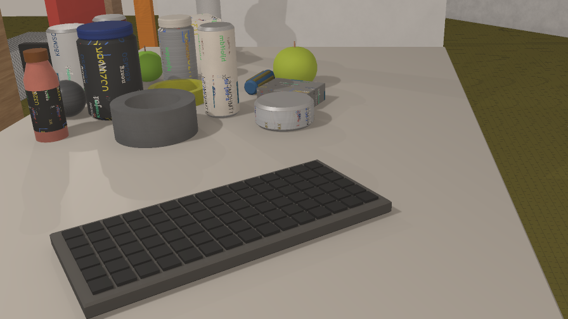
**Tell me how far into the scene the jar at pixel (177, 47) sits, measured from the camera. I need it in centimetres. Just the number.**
97.5

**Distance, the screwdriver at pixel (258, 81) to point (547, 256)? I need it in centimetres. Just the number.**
104.6

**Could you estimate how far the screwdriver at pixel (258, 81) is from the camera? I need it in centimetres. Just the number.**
96.6

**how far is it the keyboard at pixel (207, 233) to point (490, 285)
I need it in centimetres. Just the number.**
24.3

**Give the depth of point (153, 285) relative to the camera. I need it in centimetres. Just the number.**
46.3

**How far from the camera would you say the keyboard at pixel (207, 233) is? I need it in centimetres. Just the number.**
52.4

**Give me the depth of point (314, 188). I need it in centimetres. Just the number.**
59.9

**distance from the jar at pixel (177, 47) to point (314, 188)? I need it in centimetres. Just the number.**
48.2

